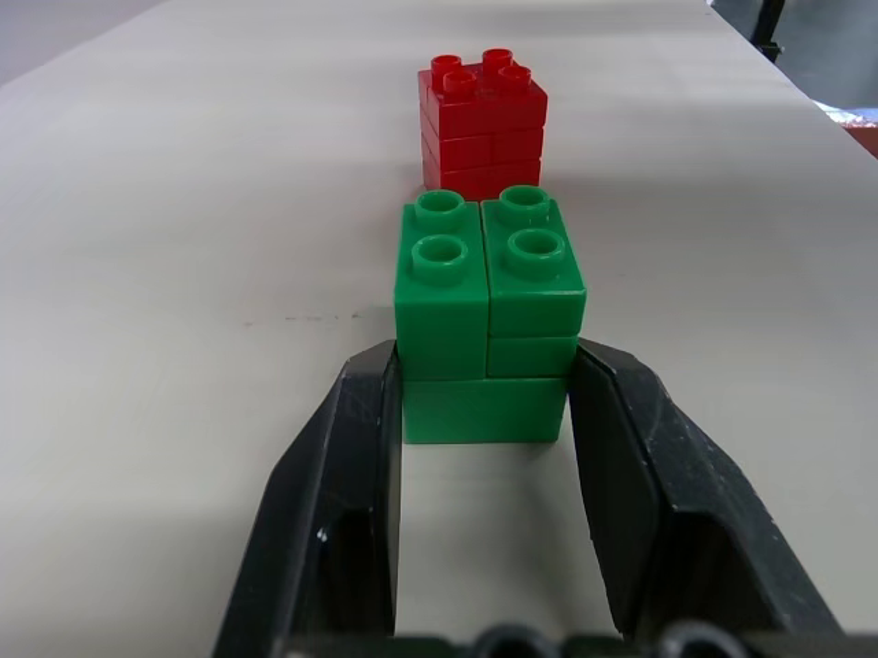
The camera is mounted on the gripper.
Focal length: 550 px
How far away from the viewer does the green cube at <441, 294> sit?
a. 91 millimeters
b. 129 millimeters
a
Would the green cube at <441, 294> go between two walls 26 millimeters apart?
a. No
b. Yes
b
